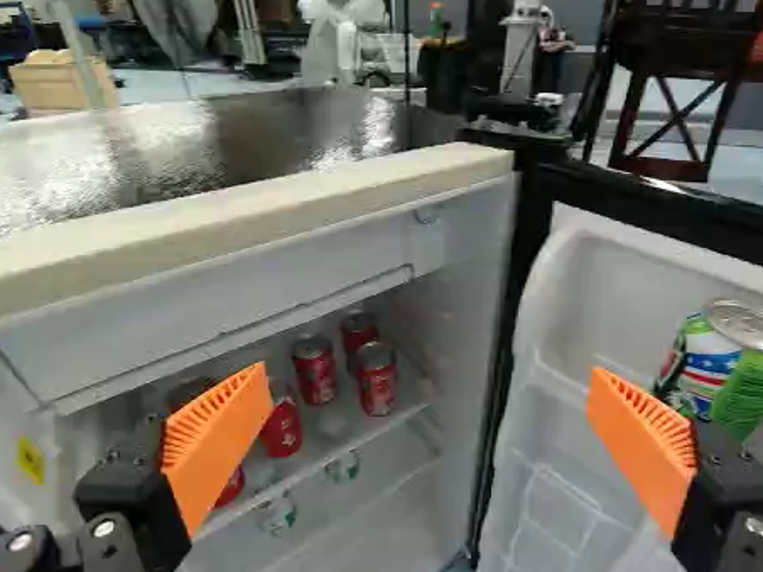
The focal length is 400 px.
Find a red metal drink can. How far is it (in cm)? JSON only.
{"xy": [313, 360], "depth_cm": 56.1}
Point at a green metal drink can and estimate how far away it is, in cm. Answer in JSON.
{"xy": [730, 365], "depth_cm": 24.6}
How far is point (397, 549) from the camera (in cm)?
78.1
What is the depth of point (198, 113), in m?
0.435
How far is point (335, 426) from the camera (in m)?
0.585
